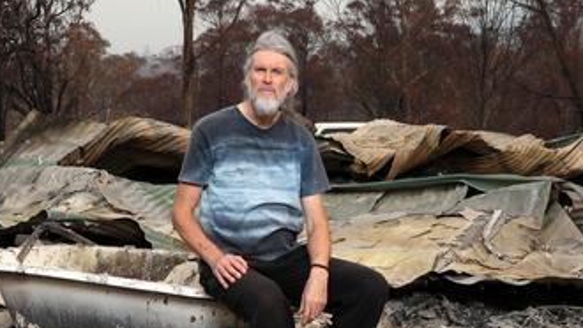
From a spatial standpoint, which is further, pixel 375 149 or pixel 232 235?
pixel 375 149

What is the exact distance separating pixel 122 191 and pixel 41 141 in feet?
4.34

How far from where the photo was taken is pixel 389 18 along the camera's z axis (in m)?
34.4

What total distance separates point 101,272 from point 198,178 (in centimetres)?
142

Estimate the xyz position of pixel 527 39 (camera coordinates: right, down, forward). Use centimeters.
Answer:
(849, -449, 3060)

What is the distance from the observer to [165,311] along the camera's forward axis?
3.40m

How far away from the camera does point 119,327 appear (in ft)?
11.7

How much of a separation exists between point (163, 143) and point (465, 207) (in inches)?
120

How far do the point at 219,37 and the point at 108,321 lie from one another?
22044mm

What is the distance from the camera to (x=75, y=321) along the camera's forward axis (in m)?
3.71

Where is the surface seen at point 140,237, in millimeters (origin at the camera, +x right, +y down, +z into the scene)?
(-1048, 508, 5798)

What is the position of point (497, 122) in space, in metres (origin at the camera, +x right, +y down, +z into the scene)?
(8.01, -1.62, 33.07)

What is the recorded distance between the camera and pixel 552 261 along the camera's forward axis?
5.19m

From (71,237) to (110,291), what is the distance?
1606 mm

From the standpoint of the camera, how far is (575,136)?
36.5 ft

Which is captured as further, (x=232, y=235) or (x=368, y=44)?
(x=368, y=44)

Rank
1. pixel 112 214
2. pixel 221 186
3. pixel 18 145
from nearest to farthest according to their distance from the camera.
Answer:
pixel 221 186
pixel 112 214
pixel 18 145

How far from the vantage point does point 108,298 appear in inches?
140

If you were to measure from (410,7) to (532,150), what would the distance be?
26.8 meters

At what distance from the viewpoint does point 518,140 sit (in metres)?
8.08

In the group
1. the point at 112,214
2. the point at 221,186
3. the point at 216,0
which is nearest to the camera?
the point at 221,186

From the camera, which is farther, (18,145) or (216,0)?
(216,0)

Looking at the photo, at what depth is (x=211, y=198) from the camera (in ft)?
10.6
